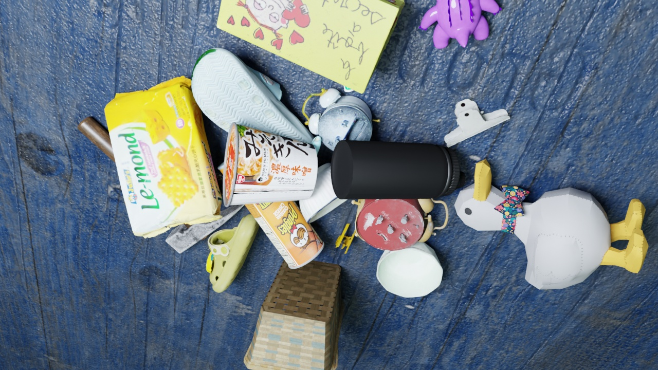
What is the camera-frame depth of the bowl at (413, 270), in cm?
86.0
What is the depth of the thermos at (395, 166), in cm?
71.3
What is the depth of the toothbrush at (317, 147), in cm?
78.3
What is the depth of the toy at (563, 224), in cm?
74.1
